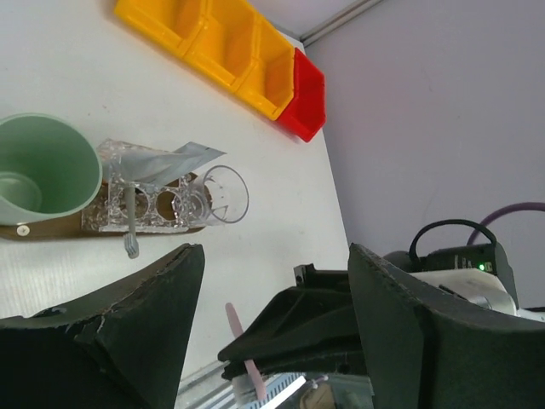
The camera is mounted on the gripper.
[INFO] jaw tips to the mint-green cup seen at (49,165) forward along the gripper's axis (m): 0.170
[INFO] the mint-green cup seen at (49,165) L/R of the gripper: left
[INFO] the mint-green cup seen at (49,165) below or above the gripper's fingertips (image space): above
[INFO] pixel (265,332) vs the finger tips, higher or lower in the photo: lower
